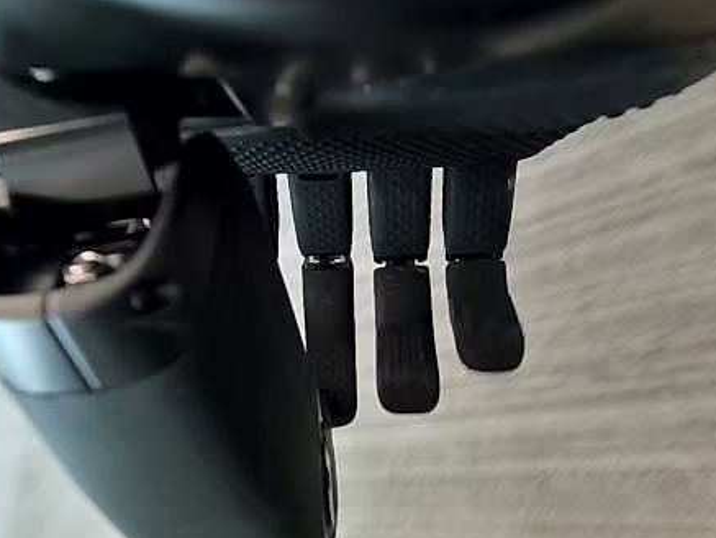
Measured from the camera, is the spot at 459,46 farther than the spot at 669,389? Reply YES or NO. NO.
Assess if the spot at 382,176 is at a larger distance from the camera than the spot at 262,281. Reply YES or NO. YES.
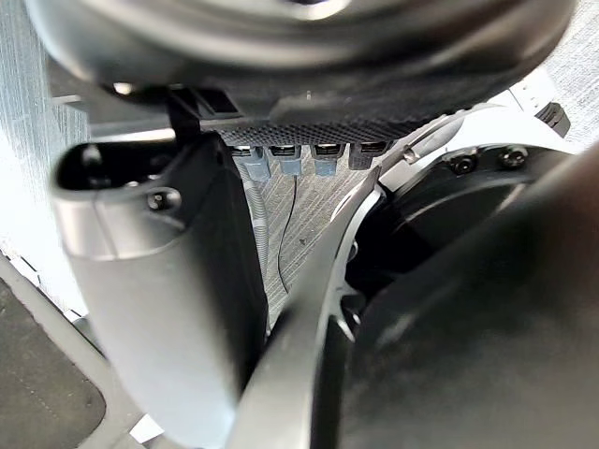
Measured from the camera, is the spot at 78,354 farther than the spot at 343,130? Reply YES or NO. YES.
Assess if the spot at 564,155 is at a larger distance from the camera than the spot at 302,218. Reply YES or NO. NO.
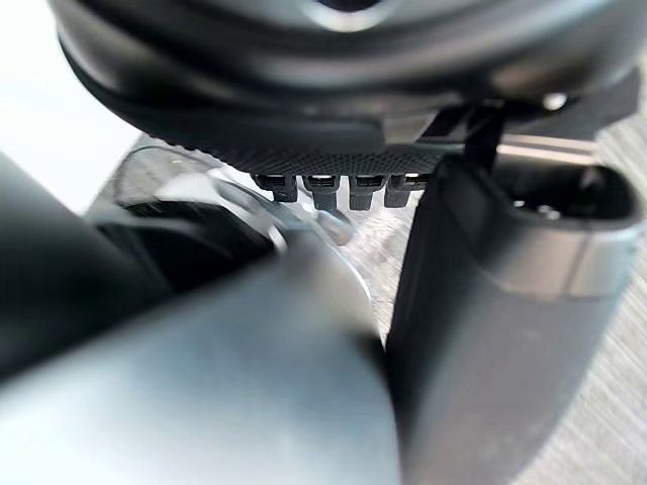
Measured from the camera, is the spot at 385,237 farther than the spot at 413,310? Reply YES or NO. YES.
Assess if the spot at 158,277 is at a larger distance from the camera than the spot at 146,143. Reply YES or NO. NO.
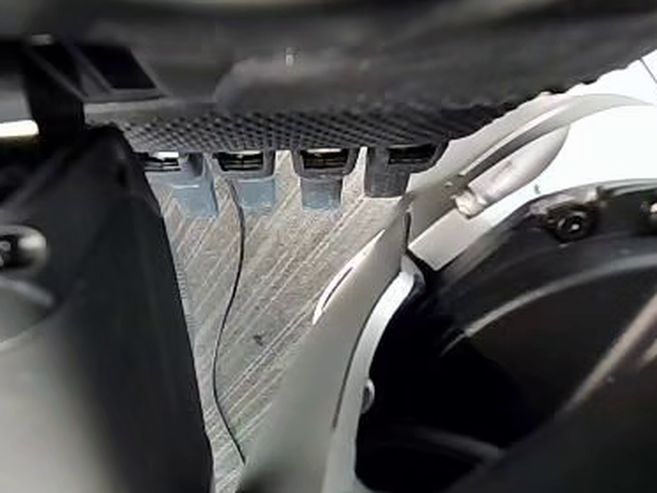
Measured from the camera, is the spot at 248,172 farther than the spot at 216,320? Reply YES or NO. NO.
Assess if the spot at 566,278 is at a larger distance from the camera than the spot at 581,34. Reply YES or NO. YES.
